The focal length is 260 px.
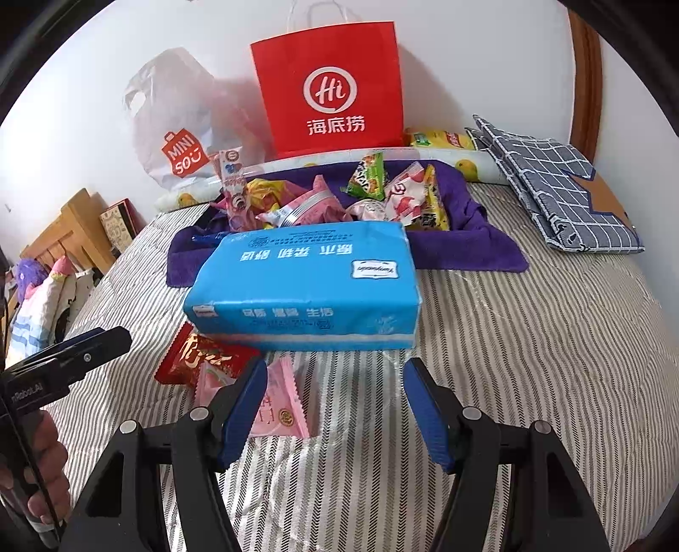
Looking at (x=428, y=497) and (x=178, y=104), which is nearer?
(x=428, y=497)

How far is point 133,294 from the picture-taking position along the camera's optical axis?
0.274 meters

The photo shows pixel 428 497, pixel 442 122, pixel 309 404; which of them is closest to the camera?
pixel 428 497

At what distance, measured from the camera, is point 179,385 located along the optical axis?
175 millimetres

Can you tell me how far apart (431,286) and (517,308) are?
0.270 feet

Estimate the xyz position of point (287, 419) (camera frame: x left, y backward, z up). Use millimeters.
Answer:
(28, -140, -74)

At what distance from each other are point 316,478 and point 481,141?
1.811 feet

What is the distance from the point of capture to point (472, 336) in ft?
0.577

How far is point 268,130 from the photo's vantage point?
444 millimetres

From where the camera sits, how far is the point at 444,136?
40.5cm

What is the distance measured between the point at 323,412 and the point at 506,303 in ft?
0.570

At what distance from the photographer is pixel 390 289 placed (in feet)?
0.469

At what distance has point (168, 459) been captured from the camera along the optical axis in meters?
0.059

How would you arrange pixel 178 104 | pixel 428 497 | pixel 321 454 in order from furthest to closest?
pixel 178 104 > pixel 321 454 > pixel 428 497

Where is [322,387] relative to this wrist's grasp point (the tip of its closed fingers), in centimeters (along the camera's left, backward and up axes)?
(1.0, -3.7, -2.5)

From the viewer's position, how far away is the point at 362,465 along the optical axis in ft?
0.417

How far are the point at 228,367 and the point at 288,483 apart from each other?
0.087 meters

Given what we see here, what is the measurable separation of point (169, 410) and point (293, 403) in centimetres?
10.9

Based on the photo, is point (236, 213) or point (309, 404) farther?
point (236, 213)

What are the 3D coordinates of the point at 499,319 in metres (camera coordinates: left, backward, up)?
(-0.132, -0.181, -0.020)

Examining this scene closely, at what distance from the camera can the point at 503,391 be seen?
14.0 centimetres

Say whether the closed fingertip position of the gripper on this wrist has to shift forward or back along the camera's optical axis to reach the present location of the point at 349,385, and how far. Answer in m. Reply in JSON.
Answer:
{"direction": "forward", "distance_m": 0.035}

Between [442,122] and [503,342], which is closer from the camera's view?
[503,342]

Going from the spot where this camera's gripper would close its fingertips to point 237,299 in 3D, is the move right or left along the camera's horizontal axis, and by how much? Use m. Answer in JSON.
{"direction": "left", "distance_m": 0.061}

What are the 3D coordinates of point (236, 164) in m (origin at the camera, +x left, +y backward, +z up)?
(0.101, -0.228, 0.132)

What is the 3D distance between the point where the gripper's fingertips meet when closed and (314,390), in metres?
0.047

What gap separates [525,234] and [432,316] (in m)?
0.194
